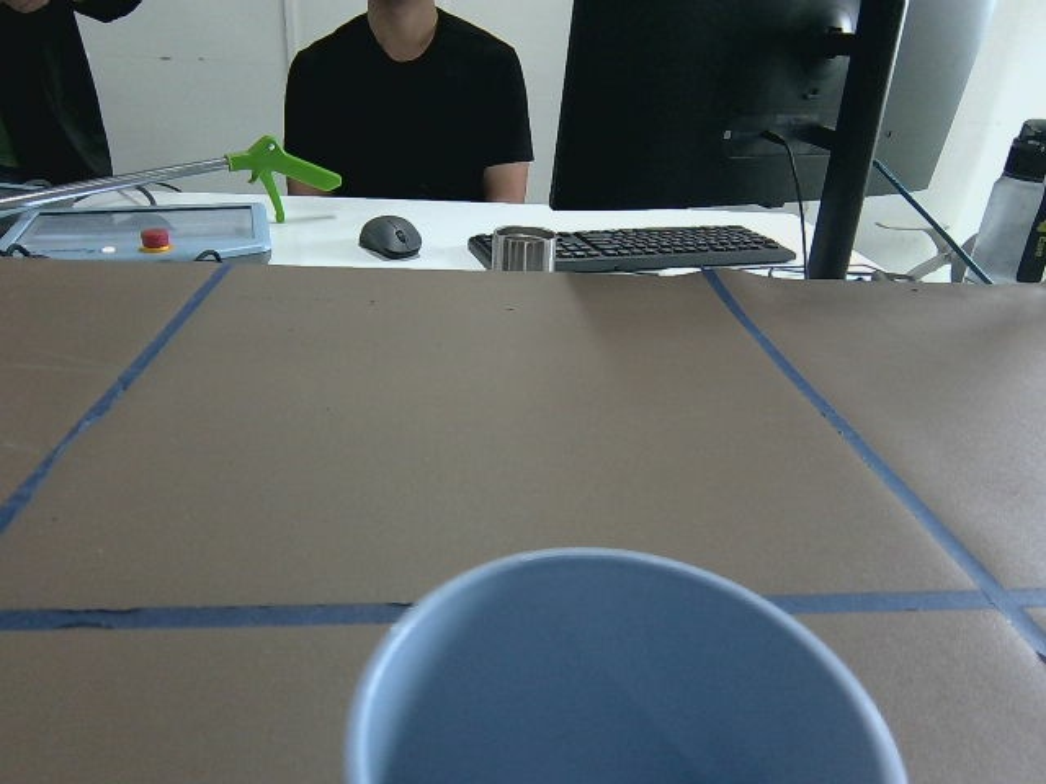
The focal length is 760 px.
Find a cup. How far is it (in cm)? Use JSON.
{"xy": [525, 249], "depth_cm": 66.7}
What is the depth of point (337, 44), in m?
1.415
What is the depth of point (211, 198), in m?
1.101
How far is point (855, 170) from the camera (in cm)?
71.1
